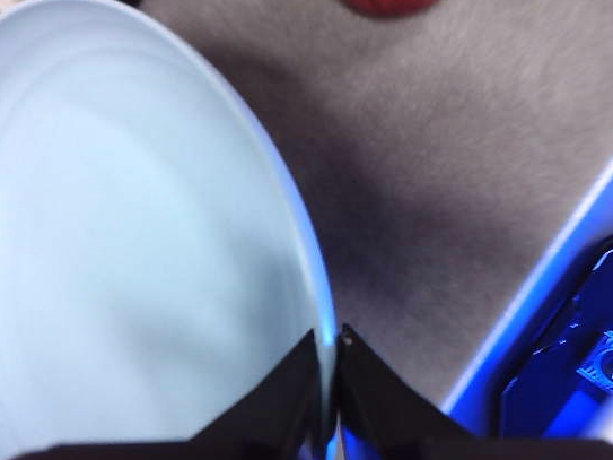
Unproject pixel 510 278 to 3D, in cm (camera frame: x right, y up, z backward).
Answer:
(9.0, -2.1, -22.1)

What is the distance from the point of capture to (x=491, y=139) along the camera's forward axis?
235 millimetres

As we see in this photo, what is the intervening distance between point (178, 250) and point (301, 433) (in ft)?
0.312

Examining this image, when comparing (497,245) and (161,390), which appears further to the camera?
(497,245)

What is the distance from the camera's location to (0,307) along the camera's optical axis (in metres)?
0.217

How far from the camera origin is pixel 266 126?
0.279 meters

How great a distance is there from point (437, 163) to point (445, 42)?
6.1 centimetres

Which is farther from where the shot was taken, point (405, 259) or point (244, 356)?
point (405, 259)

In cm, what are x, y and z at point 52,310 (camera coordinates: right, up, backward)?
(-9.9, -3.2, -20.7)

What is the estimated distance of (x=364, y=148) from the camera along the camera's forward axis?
0.843ft

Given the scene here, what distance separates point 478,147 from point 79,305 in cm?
18.3

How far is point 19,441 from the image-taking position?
209 mm

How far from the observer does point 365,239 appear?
250 mm

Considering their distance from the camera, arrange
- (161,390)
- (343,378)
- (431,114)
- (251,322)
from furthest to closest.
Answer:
(431,114), (161,390), (251,322), (343,378)

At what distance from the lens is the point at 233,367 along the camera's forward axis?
16.5cm

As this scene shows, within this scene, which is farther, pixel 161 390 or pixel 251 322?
pixel 161 390

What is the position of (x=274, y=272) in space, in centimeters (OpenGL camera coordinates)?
(-0.9, -1.2, -14.9)

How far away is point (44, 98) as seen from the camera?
0.186m

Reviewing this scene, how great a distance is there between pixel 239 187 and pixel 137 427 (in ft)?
0.329

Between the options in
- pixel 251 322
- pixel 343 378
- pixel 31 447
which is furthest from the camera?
pixel 31 447

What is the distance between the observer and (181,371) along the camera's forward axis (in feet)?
0.582

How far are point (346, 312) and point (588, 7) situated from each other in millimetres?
178

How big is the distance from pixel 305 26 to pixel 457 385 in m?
0.201
